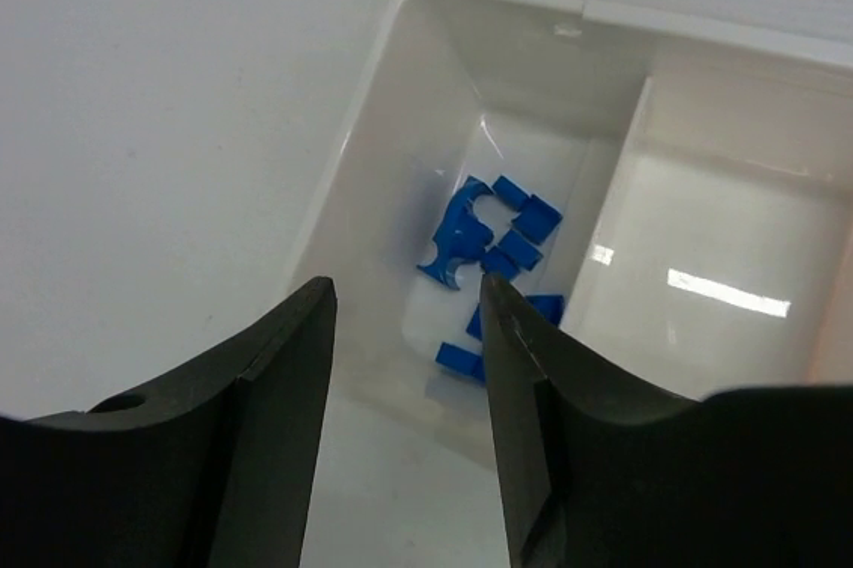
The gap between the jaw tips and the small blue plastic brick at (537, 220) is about 12.4cm.
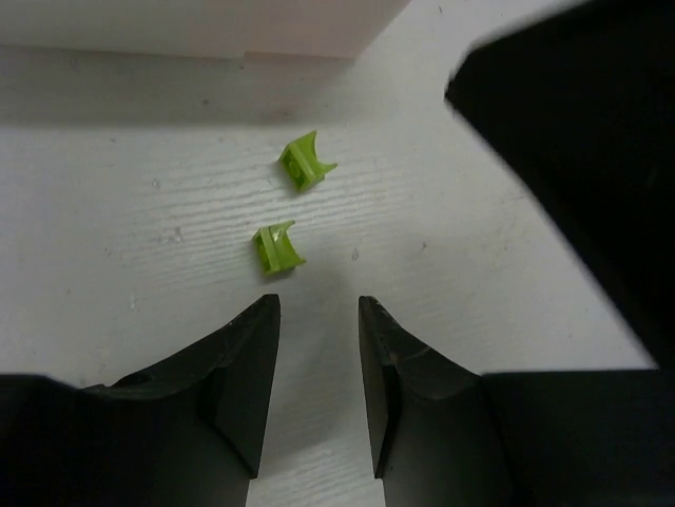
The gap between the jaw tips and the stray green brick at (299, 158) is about 5.3cm.
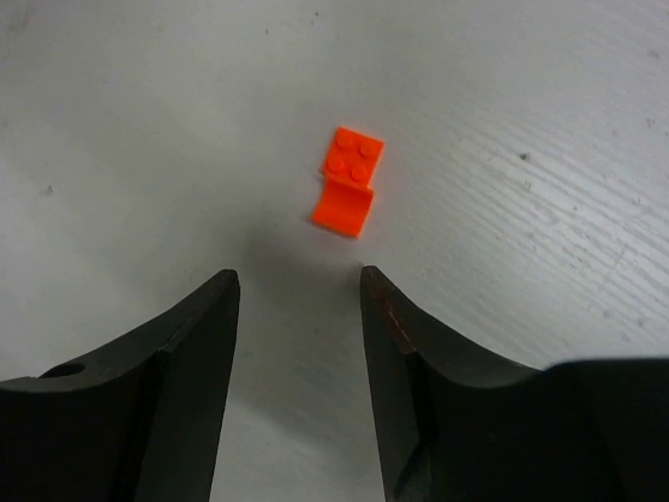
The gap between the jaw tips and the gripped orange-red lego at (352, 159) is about 4.1cm.
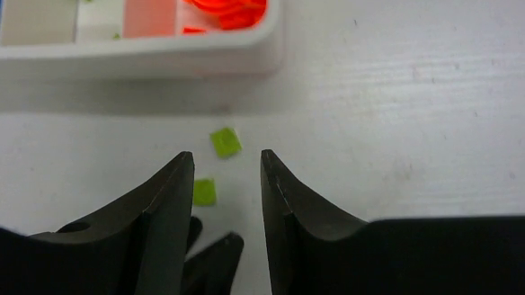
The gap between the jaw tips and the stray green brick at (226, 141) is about 7.8cm.
